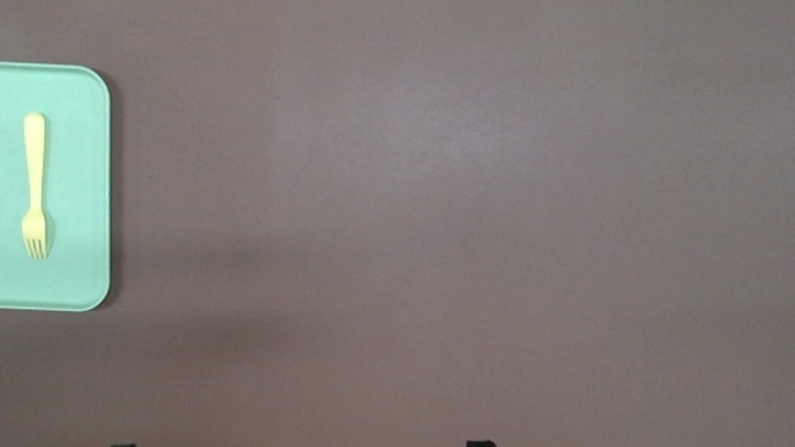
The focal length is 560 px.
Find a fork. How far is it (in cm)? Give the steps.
Pixel: (32, 224)
Edge pixels: (32, 113), (34, 258)
Apparent span = sqrt((34 - 32)**2 + (258 - 113)**2) = 145 px
True span ~ 15.7 cm
Distance from the camera = focal length * true span / apparent span = 560 * 15.7 / 145 = 60.6 cm
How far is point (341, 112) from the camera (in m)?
0.602
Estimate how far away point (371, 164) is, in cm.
61.0
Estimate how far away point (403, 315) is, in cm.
63.2
